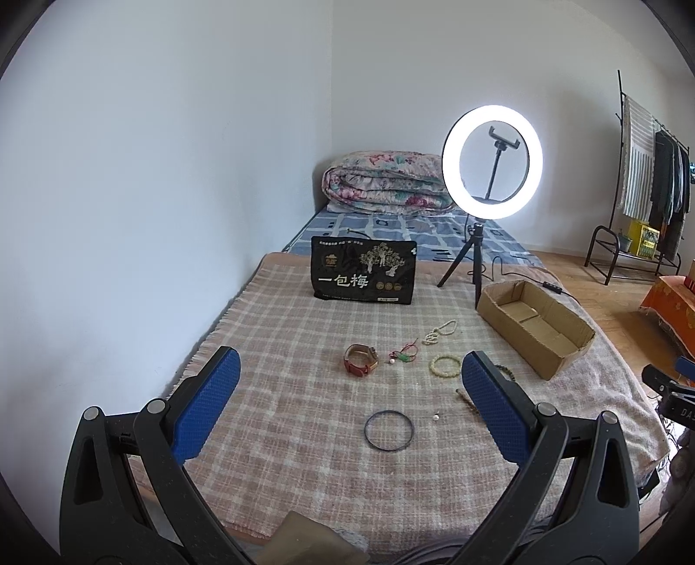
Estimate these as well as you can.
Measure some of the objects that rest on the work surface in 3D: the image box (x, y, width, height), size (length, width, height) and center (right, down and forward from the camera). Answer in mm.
- red watch: [344, 344, 34, 33]; [64, 52, 18]; [23, 136, 451] mm

